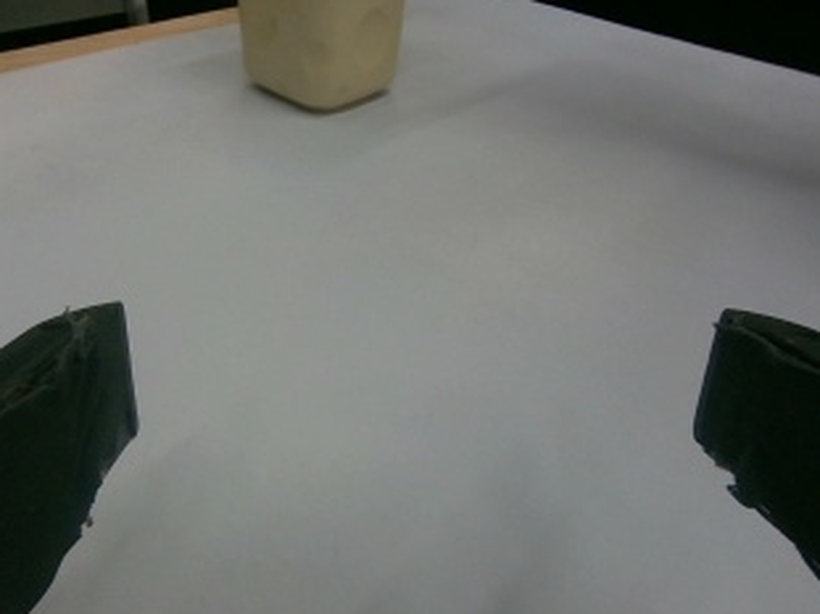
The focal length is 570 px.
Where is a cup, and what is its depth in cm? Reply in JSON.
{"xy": [322, 40], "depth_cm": 32.6}
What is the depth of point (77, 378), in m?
0.073
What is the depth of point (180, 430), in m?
0.179
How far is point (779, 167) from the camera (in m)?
0.350
